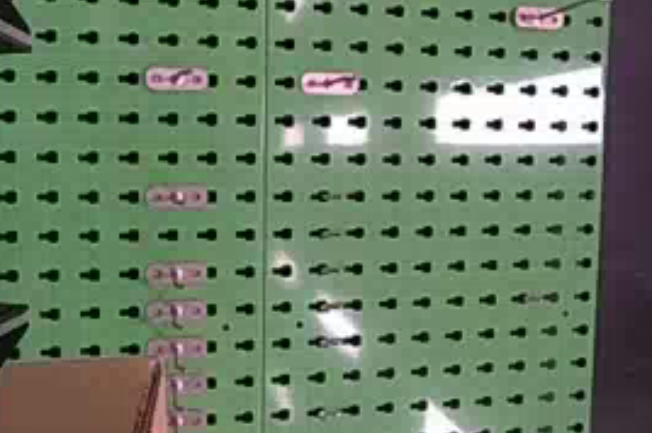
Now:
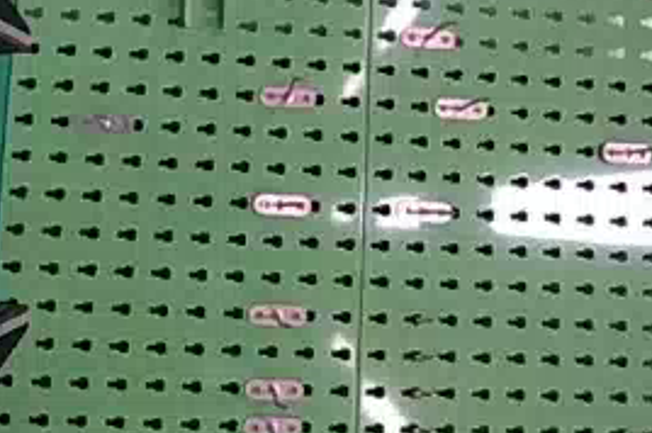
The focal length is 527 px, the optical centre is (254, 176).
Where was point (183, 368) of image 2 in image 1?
[79, 256]
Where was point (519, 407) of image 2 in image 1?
[426, 278]
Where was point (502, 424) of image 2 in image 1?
[409, 296]
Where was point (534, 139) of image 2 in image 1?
[444, 4]
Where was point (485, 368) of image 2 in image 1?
[393, 242]
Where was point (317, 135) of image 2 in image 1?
[213, 2]
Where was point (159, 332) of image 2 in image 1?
[50, 220]
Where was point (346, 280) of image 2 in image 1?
[249, 158]
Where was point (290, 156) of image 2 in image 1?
[184, 27]
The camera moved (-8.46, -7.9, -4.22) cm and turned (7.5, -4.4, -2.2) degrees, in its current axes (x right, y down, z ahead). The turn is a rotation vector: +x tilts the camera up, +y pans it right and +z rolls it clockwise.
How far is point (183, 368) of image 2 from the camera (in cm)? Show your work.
Match in image 1: (79, 256)
Lens distortion: small
With the camera's turn undone = (79, 256) rotated by (-7.5, 4.4, 2.2) degrees = (114, 320)
Shift in x = 114 - 183 = -69 px
Pixels from centre = 114 - 254 = -140 px
Depth = (focal length × move right - pixels from centre × move ahead) / shift = (527 × (-8.46) - (-140) × (-4.22)) / (-69) = (-4458.42 - 590.8) / (-69) = -5049.22 / (-69) = 73.2 cm
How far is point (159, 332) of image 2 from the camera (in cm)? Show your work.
Match in image 1: (50, 220)
Lens distortion: small
With the camera's turn undone = (50, 220) rotated by (-7.5, 4.4, 2.2) degrees = (89, 281)
Shift in x = 89 - 159 = -70 px
Pixels from centre = 89 - 254 = -165 px
Depth = (focal length × move right - pixels from centre × move ahead) / shift = (527 × (-8.46) - (-165) × (-4.22)) / (-70) = (-4458.42 - 696.3) / (-70) = -5154.72 / (-70) = 73.6 cm
